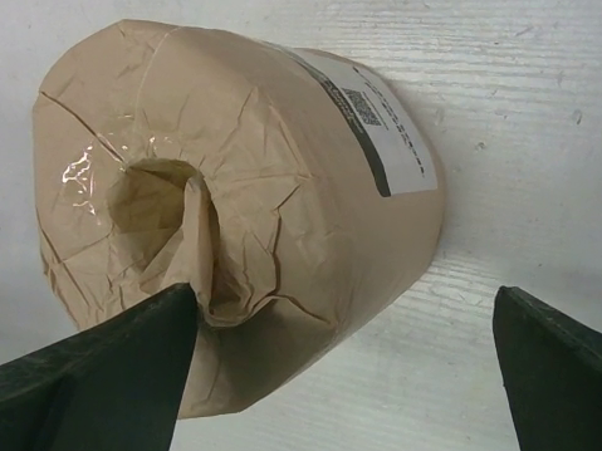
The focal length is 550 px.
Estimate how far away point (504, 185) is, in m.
0.22
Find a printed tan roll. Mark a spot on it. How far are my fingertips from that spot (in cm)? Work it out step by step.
Where the fingertips would meet: pixel (344, 294), depth ~ 14.9 cm
Printed tan roll: pixel (239, 175), depth ~ 13.1 cm
Forward = object depth - fingertip depth = 13.1 - 14.9 = -1.8 cm
Right of the fingertips ~ -2.5 cm
Down from the fingertips ~ -3.1 cm
Distance = sqrt(forward**2 + right**2 + down**2) = sqrt((-1.8)**2 + (-2.5)**2 + (-3.1)**2) = 4.4 cm
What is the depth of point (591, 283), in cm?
21.4
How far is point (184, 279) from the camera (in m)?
0.14
